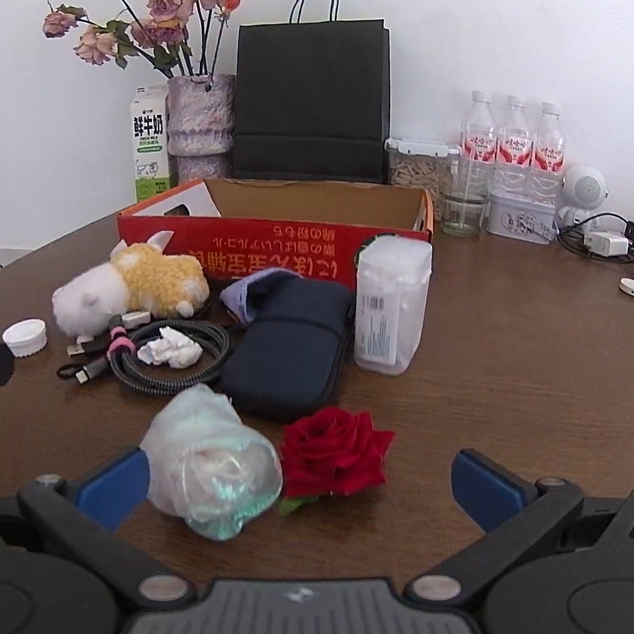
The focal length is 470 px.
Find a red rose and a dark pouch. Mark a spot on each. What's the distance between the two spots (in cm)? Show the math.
Red rose: at (336, 450), depth ≈ 21.4 cm
Dark pouch: at (292, 341), depth ≈ 30.4 cm
Difference in the image plane ≈ 5.6 cm
Depth difference = 30.4 - 21.4 = 9.0 cm
Total distance = √(difference in the image plane² + depth difference²) = √(5.6² + 9.0²) = 10.6 cm
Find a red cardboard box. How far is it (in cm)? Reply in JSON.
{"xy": [275, 243], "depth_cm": 43.6}
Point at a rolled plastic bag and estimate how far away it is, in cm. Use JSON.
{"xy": [211, 463], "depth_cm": 18.4}
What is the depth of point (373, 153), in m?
0.681
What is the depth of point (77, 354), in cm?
33.2
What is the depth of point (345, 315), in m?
0.337
